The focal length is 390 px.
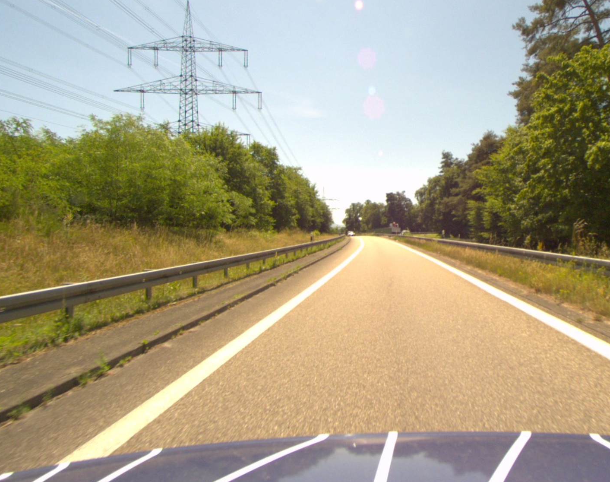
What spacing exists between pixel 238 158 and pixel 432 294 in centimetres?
2988

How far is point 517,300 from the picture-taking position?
774 cm

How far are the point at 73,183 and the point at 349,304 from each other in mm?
18293

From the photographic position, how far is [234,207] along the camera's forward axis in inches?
1364

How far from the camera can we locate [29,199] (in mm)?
14625

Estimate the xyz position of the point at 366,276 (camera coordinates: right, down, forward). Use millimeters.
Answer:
(2360, 1273, 14084)

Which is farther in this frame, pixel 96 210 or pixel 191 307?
pixel 96 210

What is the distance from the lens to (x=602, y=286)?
6.48 metres

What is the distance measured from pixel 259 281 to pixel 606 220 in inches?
423

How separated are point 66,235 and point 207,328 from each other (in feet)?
26.6

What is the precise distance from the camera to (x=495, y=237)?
24.0 metres

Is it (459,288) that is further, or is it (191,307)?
(459,288)

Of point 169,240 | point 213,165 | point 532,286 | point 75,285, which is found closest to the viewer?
point 532,286

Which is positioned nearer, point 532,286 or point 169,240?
point 532,286

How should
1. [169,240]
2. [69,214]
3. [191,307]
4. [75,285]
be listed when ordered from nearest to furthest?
[191,307], [75,285], [69,214], [169,240]

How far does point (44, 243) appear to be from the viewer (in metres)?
13.0

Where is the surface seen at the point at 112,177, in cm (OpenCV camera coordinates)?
(-723, -253, 1777)

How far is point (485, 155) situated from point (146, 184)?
24.1m

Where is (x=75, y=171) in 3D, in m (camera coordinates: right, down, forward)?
(-8.56, -2.75, 17.87)

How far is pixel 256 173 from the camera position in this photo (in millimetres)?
35343

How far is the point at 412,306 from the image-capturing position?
8.15m

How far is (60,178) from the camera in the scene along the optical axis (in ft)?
58.6

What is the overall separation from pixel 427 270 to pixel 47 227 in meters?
11.9
